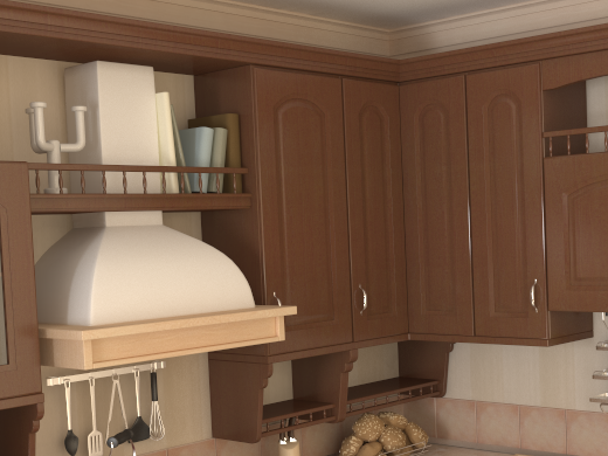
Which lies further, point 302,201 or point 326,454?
point 326,454

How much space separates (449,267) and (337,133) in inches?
24.5

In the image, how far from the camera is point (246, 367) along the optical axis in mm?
3396

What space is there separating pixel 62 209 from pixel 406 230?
1.39 metres

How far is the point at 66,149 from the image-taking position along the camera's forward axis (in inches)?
118

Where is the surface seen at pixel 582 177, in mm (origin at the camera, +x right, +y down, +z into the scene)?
(895, -165, 3280)

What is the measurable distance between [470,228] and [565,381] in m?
0.67

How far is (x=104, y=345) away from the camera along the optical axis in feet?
9.08

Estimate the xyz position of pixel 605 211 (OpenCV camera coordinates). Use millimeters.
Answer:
(955, -56, 3230)

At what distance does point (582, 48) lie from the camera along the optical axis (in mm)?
3266

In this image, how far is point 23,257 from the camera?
2.74m

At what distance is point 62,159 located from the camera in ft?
10.4

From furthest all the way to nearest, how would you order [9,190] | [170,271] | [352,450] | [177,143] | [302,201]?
1. [352,450]
2. [302,201]
3. [177,143]
4. [170,271]
5. [9,190]

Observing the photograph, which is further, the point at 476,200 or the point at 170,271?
the point at 476,200

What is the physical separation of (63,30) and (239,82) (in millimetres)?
687

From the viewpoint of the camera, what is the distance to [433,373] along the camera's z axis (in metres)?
4.10

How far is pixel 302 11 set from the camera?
3.80m

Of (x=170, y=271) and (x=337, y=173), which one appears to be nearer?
(x=170, y=271)

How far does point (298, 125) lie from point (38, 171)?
940 mm

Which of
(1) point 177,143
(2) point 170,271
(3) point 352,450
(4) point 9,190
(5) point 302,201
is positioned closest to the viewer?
(4) point 9,190

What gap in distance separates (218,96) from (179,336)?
89cm

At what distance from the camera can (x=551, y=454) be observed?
3.72 meters

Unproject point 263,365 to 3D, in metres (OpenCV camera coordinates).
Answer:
(-0.13, 0.44, 3.34)
